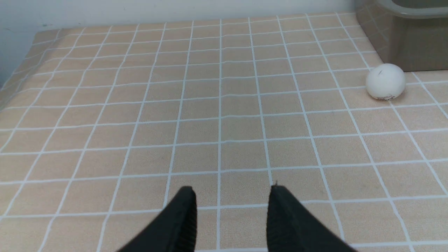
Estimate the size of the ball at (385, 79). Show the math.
Physical size ≈ 4.0 cm
Opposite edges: (385, 63), (385, 99)
Apparent size = 99 − 63 = 36 px
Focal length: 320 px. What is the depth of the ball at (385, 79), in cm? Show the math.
Distance from the camera = focal length × physical size ÷ apparent size = 320 × 4.0 ÷ 36 = 35.6 cm
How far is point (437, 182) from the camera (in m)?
0.276
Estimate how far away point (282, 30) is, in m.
0.494
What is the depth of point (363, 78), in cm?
39.2
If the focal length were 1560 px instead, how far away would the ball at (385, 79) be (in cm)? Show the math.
Distance from the camera = focal length × physical size ÷ apparent size = 1560 × 4.0 ÷ 36 = 173.3 cm
